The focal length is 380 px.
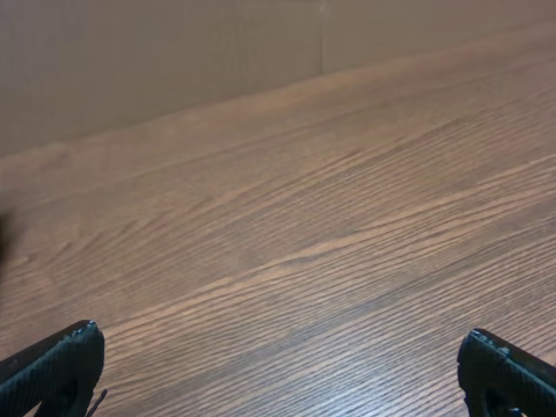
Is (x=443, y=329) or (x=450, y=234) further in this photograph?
(x=450, y=234)

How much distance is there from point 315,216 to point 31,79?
42.1 centimetres

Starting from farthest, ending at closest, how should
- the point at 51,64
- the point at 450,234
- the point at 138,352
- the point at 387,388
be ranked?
the point at 51,64 → the point at 450,234 → the point at 138,352 → the point at 387,388

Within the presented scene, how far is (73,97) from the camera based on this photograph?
0.527m

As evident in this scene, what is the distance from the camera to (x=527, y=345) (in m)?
0.244

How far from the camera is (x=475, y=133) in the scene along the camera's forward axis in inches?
18.06

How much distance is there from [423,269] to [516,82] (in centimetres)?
43.2

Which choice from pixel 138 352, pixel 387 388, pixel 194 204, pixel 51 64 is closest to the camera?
pixel 387 388

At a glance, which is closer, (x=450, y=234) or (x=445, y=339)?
(x=445, y=339)

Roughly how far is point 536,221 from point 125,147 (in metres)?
0.490

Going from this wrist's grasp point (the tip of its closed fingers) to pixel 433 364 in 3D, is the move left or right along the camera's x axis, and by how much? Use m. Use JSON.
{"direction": "right", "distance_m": 0.101}

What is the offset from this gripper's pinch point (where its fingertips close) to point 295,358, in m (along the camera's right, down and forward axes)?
(0.012, 0.068, 0.160)

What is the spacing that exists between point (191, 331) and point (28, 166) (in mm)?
381

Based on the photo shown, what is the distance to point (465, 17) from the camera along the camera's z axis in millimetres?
716

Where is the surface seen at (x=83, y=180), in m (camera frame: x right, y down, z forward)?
(-0.238, -0.035, 0.463)

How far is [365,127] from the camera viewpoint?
49.6 cm

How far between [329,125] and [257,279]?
0.277 metres

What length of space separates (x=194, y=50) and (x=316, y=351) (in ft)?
1.545

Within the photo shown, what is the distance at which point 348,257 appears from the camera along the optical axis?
322 mm

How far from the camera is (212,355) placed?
0.263m

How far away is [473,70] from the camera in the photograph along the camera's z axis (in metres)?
0.617

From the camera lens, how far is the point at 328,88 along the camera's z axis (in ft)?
2.013

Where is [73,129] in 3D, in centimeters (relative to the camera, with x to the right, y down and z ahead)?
(-29.8, -11.6, 55.1)

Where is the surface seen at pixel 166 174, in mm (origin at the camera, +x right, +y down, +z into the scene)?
(-134, -41, 455)

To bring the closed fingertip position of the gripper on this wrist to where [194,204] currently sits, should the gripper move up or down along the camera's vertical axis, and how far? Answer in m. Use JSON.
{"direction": "up", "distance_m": 0.038}

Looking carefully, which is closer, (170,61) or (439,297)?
(439,297)

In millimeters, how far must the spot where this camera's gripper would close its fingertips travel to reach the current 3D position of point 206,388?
178
